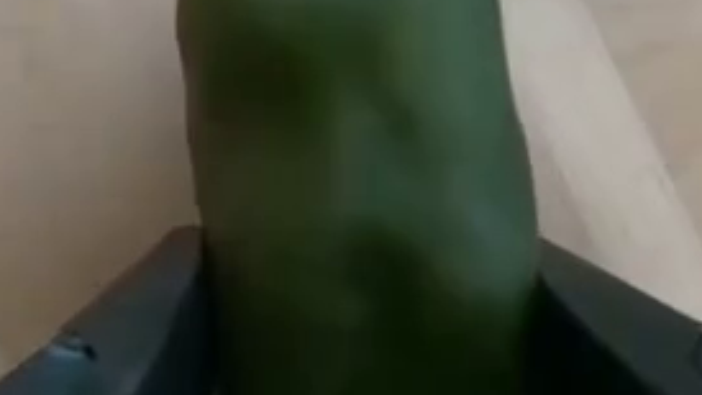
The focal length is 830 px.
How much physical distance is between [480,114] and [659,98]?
0.050 metres

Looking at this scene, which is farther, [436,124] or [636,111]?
[636,111]

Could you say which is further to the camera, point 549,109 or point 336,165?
point 549,109

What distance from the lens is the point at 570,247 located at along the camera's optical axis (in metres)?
0.127

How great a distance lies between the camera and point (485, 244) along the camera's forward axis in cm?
8.8

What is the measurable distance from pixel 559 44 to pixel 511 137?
38mm

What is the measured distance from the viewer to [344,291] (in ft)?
0.283

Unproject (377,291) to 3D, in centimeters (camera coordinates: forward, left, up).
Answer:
(8.6, -0.2, -0.9)

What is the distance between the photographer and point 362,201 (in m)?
0.085

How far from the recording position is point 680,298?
0.129 meters

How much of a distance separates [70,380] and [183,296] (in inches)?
0.74

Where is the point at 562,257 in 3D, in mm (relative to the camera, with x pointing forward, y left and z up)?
(99, -24, -7)

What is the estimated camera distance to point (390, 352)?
87 mm

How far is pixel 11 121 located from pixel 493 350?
0.073 m

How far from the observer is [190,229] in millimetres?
103

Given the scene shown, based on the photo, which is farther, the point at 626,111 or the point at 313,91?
the point at 626,111

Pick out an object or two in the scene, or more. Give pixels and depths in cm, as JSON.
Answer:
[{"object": "green pepper", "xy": [357, 185], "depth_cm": 8.5}]

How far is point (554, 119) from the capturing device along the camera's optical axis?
0.411 feet
